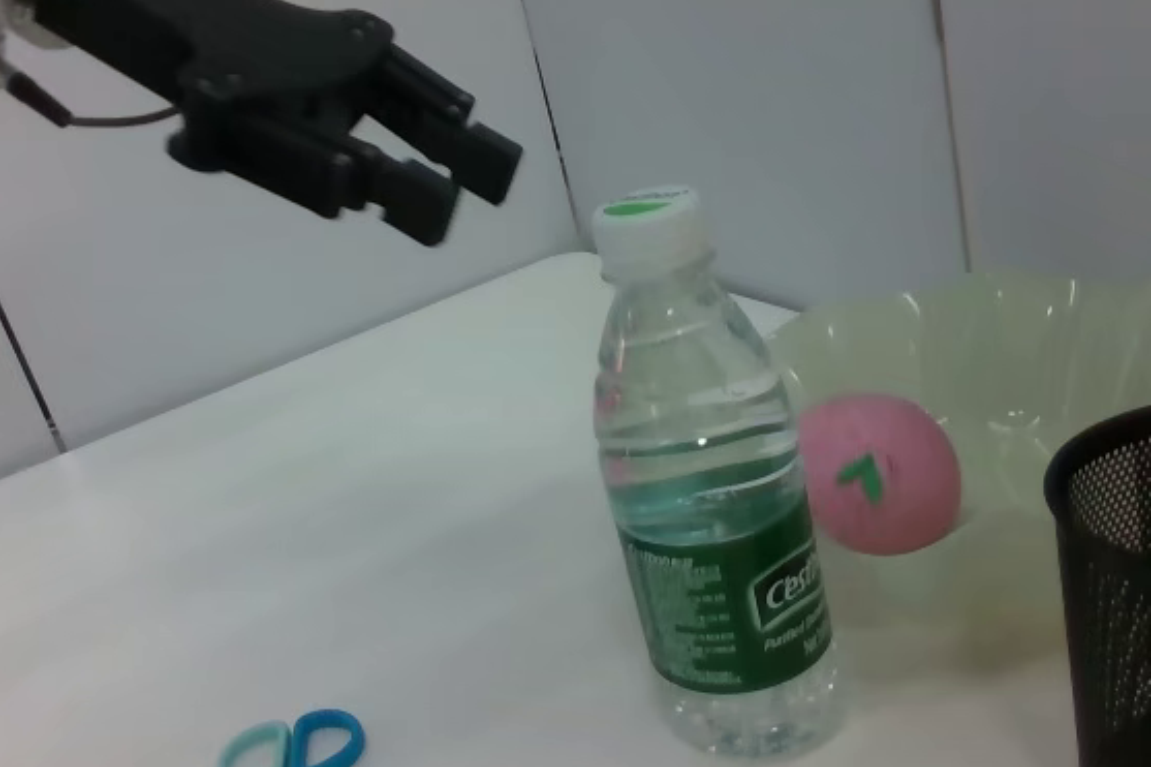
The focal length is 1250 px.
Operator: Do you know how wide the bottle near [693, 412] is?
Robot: Approx. 2.2 inches.
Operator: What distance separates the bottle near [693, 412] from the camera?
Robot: Approx. 14.0 inches.
